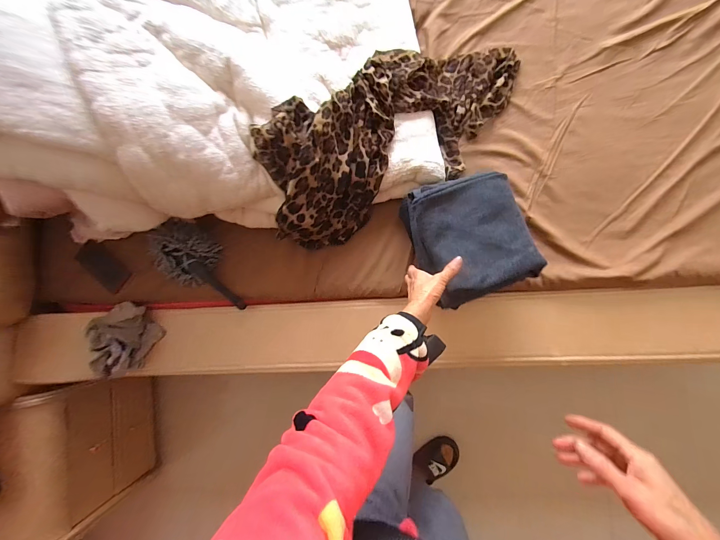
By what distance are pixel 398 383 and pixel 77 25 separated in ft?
2.757

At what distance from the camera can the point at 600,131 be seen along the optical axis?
0.756m

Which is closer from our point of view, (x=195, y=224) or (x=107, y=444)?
(x=195, y=224)

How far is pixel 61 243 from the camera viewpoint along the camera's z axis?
0.956 m

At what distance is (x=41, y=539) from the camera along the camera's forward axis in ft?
3.495

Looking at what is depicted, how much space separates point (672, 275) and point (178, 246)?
1.236 meters

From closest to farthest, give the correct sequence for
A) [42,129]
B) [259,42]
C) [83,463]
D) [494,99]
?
[42,129]
[259,42]
[494,99]
[83,463]

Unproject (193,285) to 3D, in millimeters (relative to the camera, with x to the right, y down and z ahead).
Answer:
(-483, 46, 888)

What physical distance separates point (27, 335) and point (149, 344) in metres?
0.382

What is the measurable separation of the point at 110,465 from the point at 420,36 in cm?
173.6

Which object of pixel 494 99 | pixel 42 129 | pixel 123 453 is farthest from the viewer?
pixel 123 453

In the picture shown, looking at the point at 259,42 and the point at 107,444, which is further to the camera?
the point at 107,444

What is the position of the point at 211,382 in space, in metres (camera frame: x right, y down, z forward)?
(-0.833, 0.636, 1.722)

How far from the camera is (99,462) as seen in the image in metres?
1.084

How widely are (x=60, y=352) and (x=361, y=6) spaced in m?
1.358

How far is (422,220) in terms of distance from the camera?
639 millimetres

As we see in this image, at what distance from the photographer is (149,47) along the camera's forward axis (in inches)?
24.10

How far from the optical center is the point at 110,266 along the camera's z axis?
0.886 meters

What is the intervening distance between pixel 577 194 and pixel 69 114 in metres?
1.104

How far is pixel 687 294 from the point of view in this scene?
2.390 ft

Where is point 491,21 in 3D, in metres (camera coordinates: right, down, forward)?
(0.347, -0.654, 0.805)

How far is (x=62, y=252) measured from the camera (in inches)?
38.13

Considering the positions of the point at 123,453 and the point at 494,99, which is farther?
the point at 123,453
